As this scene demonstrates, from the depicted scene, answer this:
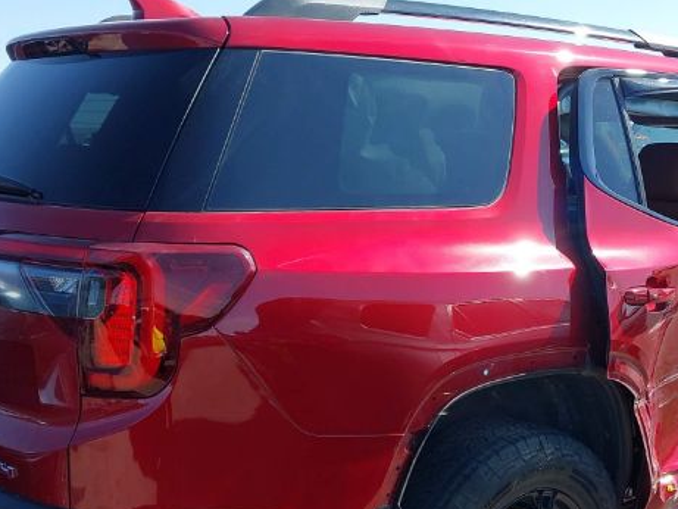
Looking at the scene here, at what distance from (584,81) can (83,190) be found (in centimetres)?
145

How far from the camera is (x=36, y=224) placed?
7.67ft

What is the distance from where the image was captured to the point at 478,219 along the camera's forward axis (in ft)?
8.24

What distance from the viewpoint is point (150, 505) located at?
2.12 m

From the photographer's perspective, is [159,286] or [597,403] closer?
[159,286]

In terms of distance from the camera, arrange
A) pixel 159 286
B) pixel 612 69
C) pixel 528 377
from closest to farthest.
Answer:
pixel 159 286
pixel 528 377
pixel 612 69

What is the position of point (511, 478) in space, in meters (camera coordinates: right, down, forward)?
(0.44, 0.57, 2.44)

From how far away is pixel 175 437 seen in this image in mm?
2102

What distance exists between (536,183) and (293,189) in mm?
735

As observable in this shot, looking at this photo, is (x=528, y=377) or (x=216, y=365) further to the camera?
(x=528, y=377)

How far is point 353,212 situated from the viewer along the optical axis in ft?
7.70

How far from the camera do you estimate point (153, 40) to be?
2447 mm

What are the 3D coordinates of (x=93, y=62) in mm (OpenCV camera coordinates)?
(-621, -487, 2624)

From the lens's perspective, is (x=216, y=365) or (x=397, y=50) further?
(x=397, y=50)

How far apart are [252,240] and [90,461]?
1.91 ft

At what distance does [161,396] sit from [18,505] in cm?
44

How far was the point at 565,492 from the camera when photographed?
2.61 metres

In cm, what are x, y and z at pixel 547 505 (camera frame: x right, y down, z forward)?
(58, 70, 264)

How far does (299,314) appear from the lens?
216 cm

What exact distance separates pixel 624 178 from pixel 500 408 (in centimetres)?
80

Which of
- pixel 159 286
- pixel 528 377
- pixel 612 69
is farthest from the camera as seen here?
pixel 612 69

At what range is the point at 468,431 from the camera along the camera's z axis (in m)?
2.53

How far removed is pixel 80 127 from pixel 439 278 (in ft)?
3.15
